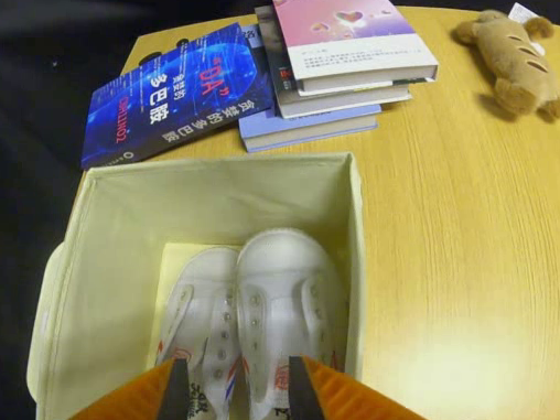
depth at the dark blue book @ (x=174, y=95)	41 centimeters
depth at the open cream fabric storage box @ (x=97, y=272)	24 centimeters
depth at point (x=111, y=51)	67 centimeters
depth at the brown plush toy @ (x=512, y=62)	37 centimeters
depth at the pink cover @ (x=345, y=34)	37 centimeters
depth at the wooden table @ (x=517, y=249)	33 centimeters
